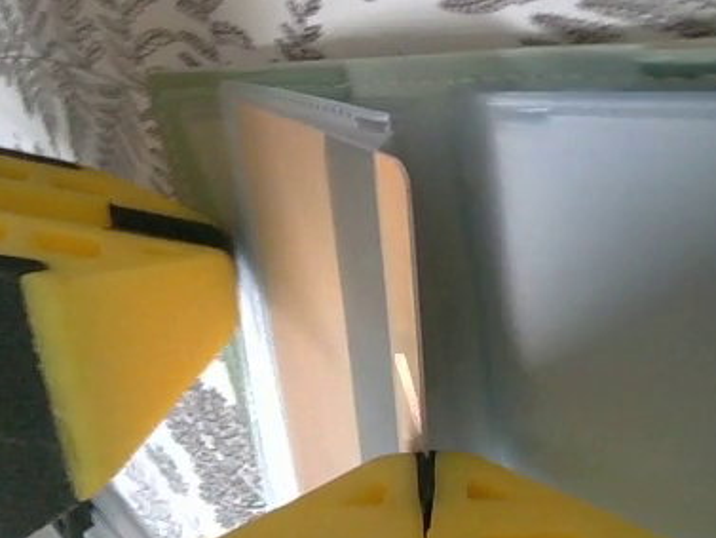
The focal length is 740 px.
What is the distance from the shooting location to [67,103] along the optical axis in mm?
182

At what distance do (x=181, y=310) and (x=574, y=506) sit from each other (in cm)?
7.1

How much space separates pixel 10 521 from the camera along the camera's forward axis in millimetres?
110

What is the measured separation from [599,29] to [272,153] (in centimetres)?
6.2

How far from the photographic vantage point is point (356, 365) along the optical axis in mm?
123

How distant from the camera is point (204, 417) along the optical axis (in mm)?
200

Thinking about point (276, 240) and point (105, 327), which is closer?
point (105, 327)

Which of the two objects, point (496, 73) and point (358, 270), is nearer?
point (496, 73)

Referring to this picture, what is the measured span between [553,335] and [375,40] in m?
0.05

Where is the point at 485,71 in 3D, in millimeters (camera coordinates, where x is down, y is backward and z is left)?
(-24, -87, -15)

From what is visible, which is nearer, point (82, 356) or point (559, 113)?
point (559, 113)

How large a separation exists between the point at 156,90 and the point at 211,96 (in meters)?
0.02

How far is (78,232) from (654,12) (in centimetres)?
9.0

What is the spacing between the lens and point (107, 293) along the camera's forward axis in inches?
4.26

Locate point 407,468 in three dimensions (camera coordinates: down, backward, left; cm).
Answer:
(2.3, -8.7, -0.6)

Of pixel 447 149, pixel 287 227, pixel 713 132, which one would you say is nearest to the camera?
pixel 713 132

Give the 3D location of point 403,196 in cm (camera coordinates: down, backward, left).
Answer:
(-0.9, -9.3, -0.6)

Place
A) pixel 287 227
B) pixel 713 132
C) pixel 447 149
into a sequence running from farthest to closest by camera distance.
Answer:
pixel 287 227, pixel 447 149, pixel 713 132

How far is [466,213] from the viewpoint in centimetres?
9.7

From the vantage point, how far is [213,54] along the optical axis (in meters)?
0.13

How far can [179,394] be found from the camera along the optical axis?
126mm

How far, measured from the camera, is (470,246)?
99 mm

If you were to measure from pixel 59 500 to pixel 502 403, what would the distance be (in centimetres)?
6.5
